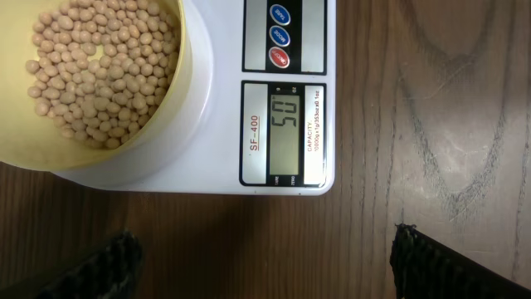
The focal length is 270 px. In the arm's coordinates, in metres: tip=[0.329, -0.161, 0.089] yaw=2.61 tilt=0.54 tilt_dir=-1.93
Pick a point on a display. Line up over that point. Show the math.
Display: pixel (284, 129)
Going straight down, the gripper lands at: (279, 207)
Offset right in the picture: about 0.005 m
Offset up in the picture: about 0.053 m
Picture right, in the arm's axes = (cos(yaw), sin(yaw)) = (cos(2.61), sin(2.61)) = (-0.862, 0.507)
Picture up, in the arm's axes = (-sin(yaw), cos(yaw)) = (-0.507, -0.862)
Move = offset right * picture right + offset up * picture up = 0.005 * (-0.862, 0.507) + 0.053 * (-0.507, -0.862) = (-0.031, -0.043) m
New position = tip + move = (0.329, -0.161) + (-0.031, -0.043) = (0.298, -0.204) m
Distance to move = sqrt((-0.031)^2 + (-0.043)^2) = 0.053 m
Already lined up (within 0.02 m)? 0.053 >= 0.02, so no
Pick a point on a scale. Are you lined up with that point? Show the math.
Scale: pixel (246, 144)
Going straight down, the gripper lands at: (279, 207)
Offset right in the picture: about -0.020 m
Offset up in the picture: about 0.043 m
Picture right, in the arm's axes = (cos(yaw), sin(yaw)) = (cos(2.61), sin(2.61)) = (-0.862, 0.507)
Picture up, in the arm's axes = (-sin(yaw), cos(yaw)) = (-0.507, -0.862)
Move = offset right * picture right + offset up * picture up = -0.020 * (-0.862, 0.507) + 0.043 * (-0.507, -0.862) = (-0.005, -0.047) m
New position = tip + move = (0.329, -0.161) + (-0.005, -0.047) = (0.324, -0.208) m
Distance to move = sqrt((-0.005)^2 + (-0.047)^2) = 0.047 m
Lined up (within 0.02 m)? 0.047 >= 0.02, so no
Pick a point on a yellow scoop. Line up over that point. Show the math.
Yellow scoop: pixel (36, 149)
Going straight down, the gripper lands at: (279, 207)
Offset right in the picture: about -0.112 m
Offset up in the picture: about 0.034 m
Picture right, in the arm's axes = (cos(yaw), sin(yaw)) = (cos(2.61), sin(2.61)) = (-0.862, 0.507)
Picture up, in the arm's axes = (-sin(yaw), cos(yaw)) = (-0.507, -0.862)
Move = offset right * picture right + offset up * picture up = -0.112 * (-0.862, 0.507) + 0.034 * (-0.507, -0.862) = (0.079, -0.086) m
New position = tip + move = (0.329, -0.161) + (0.079, -0.086) = (0.408, -0.247) m
Distance to move = sqrt(0.079^2 + (-0.086)^2) = 0.117 m
Already lined up (within 0.02 m)? 0.117 >= 0.02, so no
